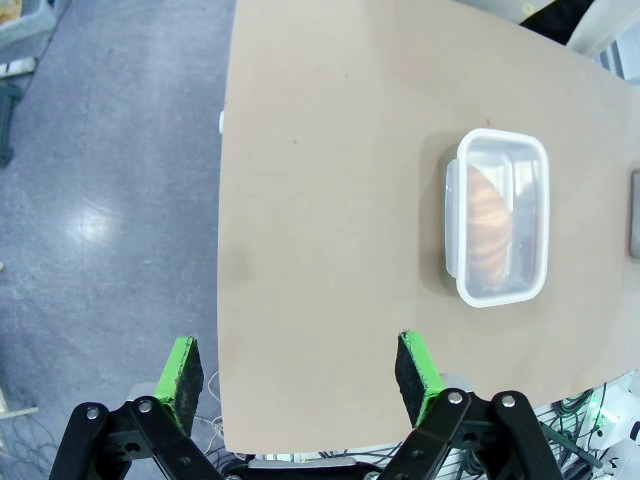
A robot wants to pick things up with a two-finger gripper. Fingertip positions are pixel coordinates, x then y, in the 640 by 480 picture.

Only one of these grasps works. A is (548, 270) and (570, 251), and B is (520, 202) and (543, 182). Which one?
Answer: B

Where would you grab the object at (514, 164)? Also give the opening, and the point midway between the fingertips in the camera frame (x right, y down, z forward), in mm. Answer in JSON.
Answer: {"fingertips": [[431, 239], [468, 236]], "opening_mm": 51, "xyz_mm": [162, -12, 405]}

